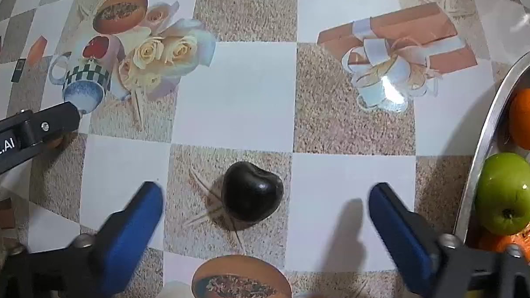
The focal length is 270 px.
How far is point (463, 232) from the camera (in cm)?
8.2
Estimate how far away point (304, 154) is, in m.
0.132
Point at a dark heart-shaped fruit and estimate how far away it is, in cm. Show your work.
Pixel: (254, 192)
Endpoints: (223, 181), (277, 206)
Span in pixels = sqrt((277 - 223)^2 + (206 - 181)^2) = 60 px
True span ≈ 2.7 cm
Distance from the camera = focal length * true span / span in pixels = 270 * 2.7 / 60 = 12.2 cm
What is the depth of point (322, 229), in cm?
12.1
